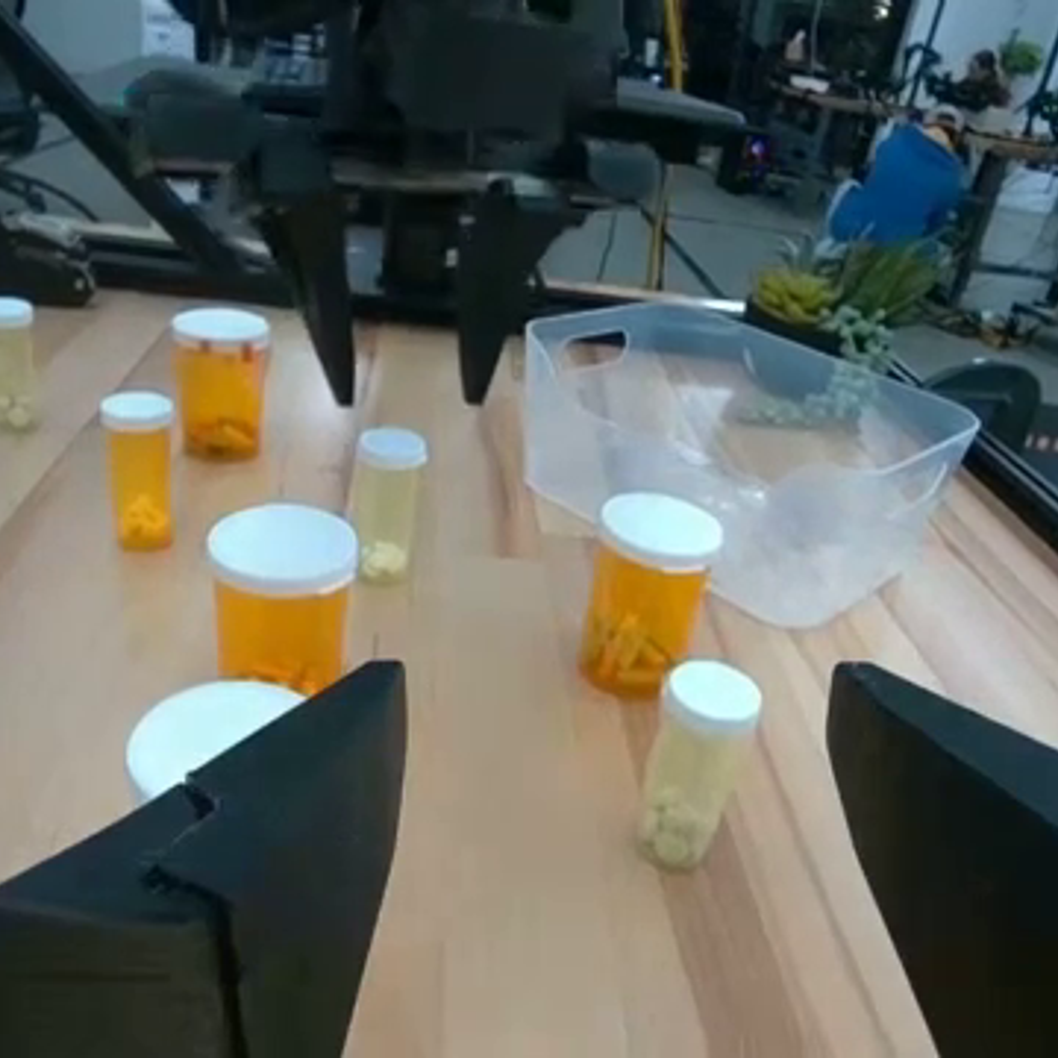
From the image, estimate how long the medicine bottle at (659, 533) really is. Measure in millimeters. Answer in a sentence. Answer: Physically, the medicine bottle at (659, 533) is about 76 millimeters in length.
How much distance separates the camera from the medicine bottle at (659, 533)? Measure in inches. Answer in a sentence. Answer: The medicine bottle at (659, 533) lies at roughly 13.6 inches from the camera.
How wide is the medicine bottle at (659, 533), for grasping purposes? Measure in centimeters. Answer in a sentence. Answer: To grasp the medicine bottle at (659, 533), the gripper must open about 4.0 centimeters.
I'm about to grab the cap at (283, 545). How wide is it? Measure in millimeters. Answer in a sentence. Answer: Measured across, the cap at (283, 545) comes to 45 millimeters.
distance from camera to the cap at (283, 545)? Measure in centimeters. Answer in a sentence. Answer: The cap at (283, 545) appears at a camera distance of 30.0 centimeters.
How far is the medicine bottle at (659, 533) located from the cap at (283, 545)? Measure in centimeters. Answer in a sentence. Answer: Going straight from the medicine bottle at (659, 533) to the cap at (283, 545) covers 13.2 centimeters.
